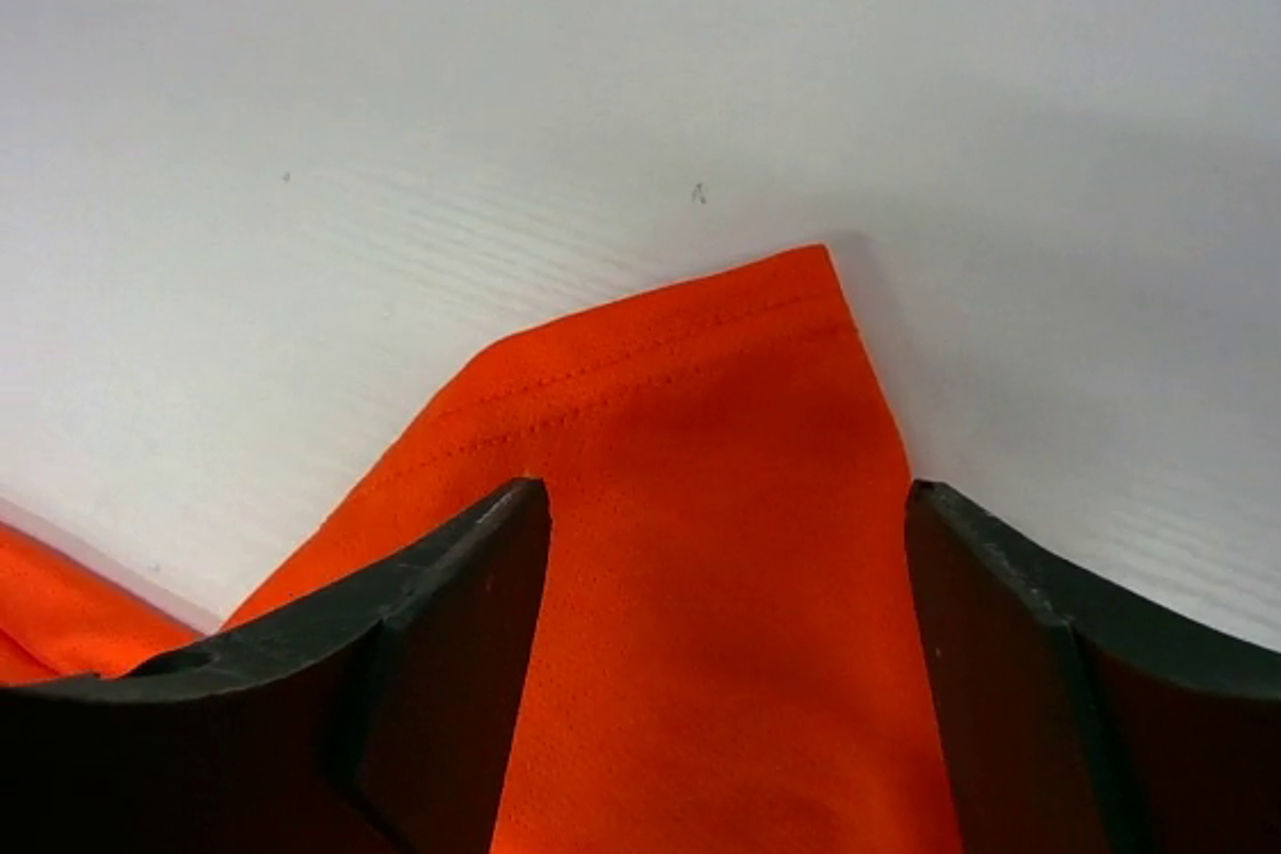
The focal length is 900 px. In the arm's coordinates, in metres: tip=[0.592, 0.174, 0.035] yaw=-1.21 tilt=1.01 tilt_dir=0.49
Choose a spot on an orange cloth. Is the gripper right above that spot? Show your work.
Orange cloth: at (727, 759)
Going straight down, the gripper lands at: (746, 499)
Offset right in the picture: about -0.004 m
Offset up in the picture: about -0.047 m
Picture right, in the arm's axes = (cos(yaw), sin(yaw)) = (cos(-1.21), sin(-1.21)) = (0.353, -0.936)
Picture up, in the arm's axes = (-sin(yaw), cos(yaw)) = (0.936, 0.353)
Move = offset right * picture right + offset up * picture up = -0.004 * (0.353, -0.936) + (-0.047) * (0.936, 0.353) = (-0.045, -0.013) m
Target = tip + move = (0.592, 0.174) + (-0.045, -0.013) = (0.547, 0.161) m
Distance to move = sqrt((-0.045)^2 + (-0.013)^2) = 0.047 m
Lined up (within 0.02 m)? 0.047 >= 0.02, so no
